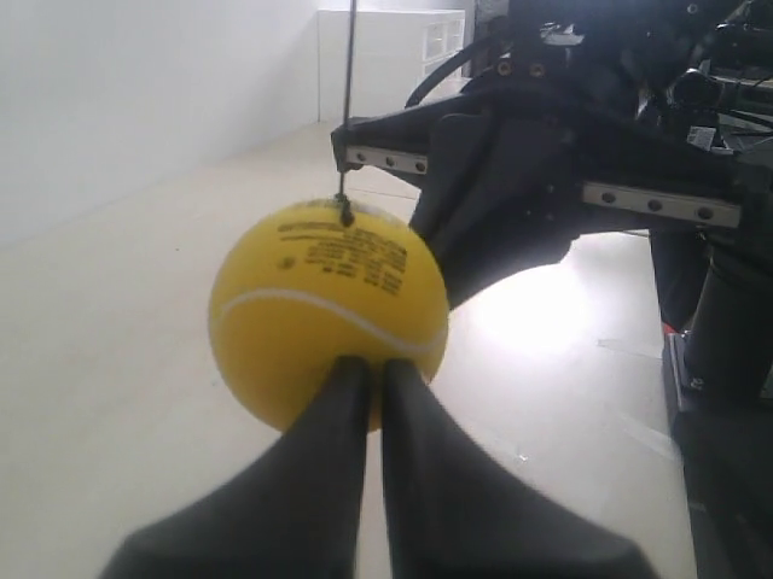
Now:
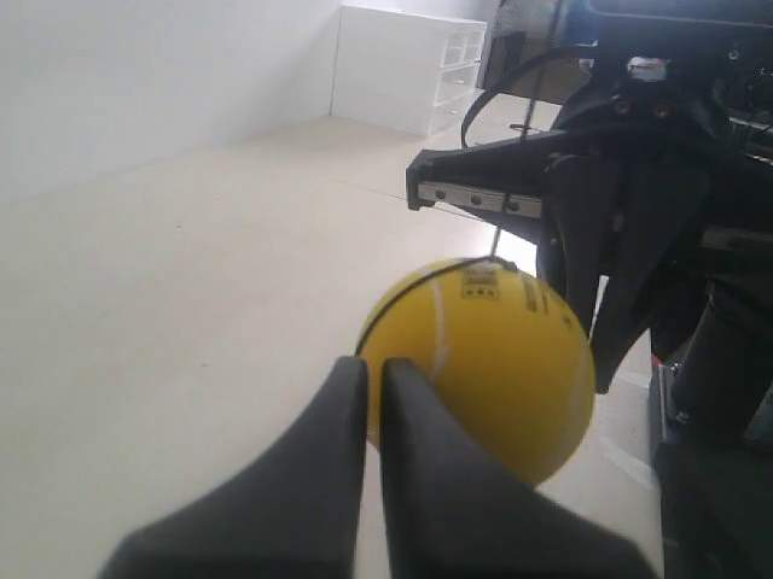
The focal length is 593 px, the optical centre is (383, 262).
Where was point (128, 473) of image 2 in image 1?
[150, 498]
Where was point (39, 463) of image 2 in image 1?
[61, 498]
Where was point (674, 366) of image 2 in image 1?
[684, 333]
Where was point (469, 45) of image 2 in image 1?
[449, 35]
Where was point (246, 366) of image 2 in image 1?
hidden
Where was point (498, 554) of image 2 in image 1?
on the gripper
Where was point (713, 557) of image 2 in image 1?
[741, 520]
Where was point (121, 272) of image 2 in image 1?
[126, 300]
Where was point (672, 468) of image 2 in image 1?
[691, 435]
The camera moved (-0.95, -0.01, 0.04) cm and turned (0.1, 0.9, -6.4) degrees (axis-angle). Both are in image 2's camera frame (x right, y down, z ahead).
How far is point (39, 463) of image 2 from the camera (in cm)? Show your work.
In image 1: (61, 498)
Lens distortion: small
Corrected for the turn = (61, 498) rotated by (-0.1, -0.9, 6.4) degrees = (24, 463)
Shift in x = 24 - 39 = -15 px
Pixels from centre = 24 - 383 = -359 px
Depth = (focal length * move right - pixels from centre * move ahead) / shift = (593 * (-0.95) - (-359) * 0.04) / (-15) = (-563.35 - (-14.36)) / (-15) = -548.99 / (-15) = 36.6 cm
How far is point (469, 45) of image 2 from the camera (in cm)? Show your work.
In image 1: (449, 35)
Lens distortion: small
Corrected for the turn = (449, 35) rotated by (-0.1, -0.9, 6.4) degrees = (464, 45)
Shift in x = 464 - 469 = -5 px, too small to triangulate
Depth by eye ~ 123.9 cm
